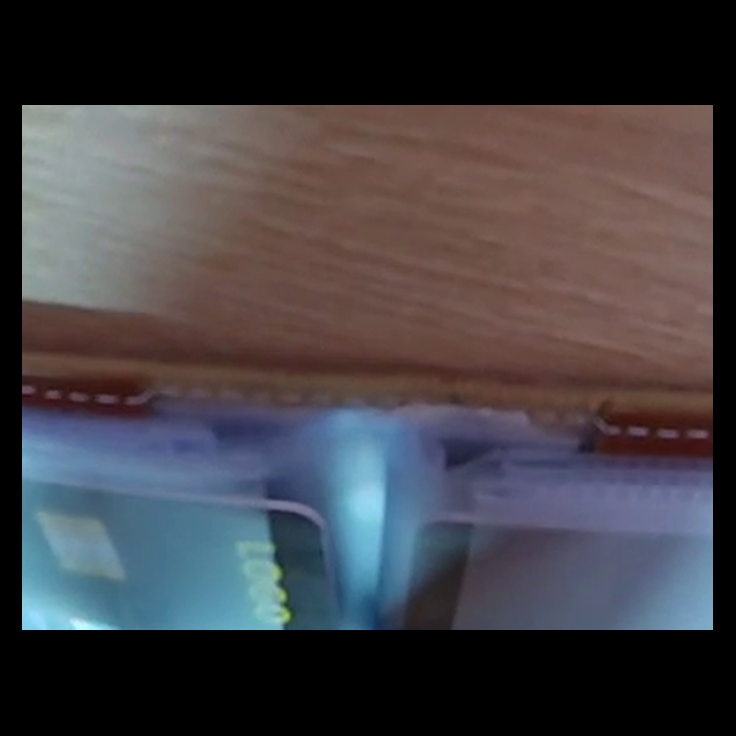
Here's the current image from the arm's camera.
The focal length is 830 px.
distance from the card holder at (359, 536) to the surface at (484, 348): 1 in
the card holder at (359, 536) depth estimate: 3 in
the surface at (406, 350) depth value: 3 in
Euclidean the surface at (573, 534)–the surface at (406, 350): 1 in
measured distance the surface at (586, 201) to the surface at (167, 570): 2 in
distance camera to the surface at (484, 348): 3 in
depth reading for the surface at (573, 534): 3 in
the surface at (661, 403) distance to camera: 3 in
